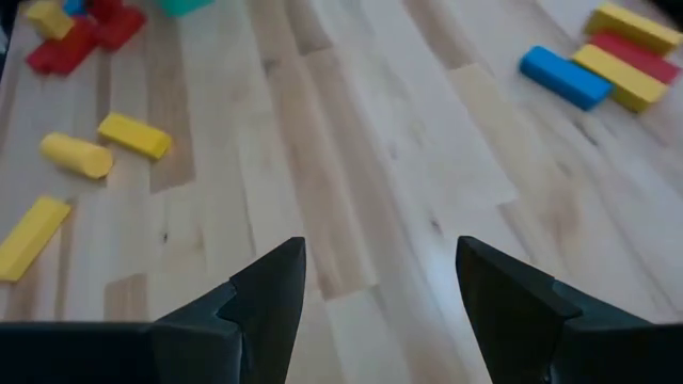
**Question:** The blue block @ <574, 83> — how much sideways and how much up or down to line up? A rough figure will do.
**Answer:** 7 inches to the right and 2 inches up

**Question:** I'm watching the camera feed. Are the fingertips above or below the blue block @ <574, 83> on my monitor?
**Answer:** below

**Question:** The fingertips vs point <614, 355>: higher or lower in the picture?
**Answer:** higher

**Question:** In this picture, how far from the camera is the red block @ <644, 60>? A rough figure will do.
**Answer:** approximately 12 inches

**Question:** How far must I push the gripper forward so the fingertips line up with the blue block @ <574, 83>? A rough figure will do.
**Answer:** approximately 9 inches

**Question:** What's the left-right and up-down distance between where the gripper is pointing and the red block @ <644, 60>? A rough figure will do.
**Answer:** 10 inches to the right and 2 inches up

